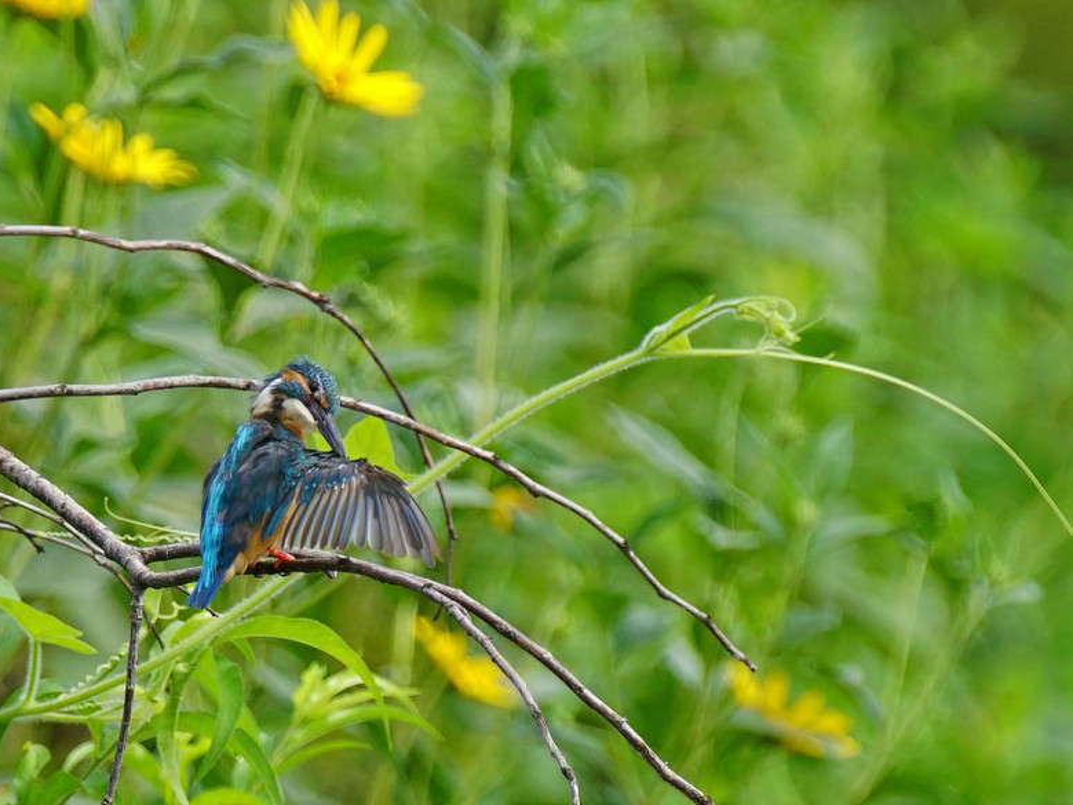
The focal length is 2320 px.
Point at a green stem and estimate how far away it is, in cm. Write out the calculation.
Pixel: (678, 348)
Edge pixels: (420, 477), (1043, 483)
Size in the image = √((1043 − 420)² + (483 − 477)²) = 623 px
Actual size ≈ 28.0 cm
Depth = focal length × actual size / size in the image = 2320 × 28.0 / 623 = 104.3 cm
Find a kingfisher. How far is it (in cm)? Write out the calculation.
Pixel: (299, 487)
Edge pixels: (201, 498), (402, 481)
Size in the image = √((402 − 201)² + (498 − 481)²) = 202 px
Actual size ≈ 9.6 cm
Depth = focal length × actual size / size in the image = 2320 × 9.6 / 202 = 110.3 cm
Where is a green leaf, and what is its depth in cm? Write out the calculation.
Pixel: (318, 644)
Edge pixels: (248, 619), (384, 700)
Size in the image = √((384 − 248)² + (700 − 619)²) = 158 px
Actual size ≈ 7.2 cm
Depth = focal length × actual size / size in the image = 2320 × 7.2 / 158 = 105.7 cm
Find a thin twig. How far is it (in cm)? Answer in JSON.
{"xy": [379, 414], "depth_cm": 102.2}
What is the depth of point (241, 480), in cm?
112.2
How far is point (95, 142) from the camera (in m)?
1.52
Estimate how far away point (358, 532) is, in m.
1.05
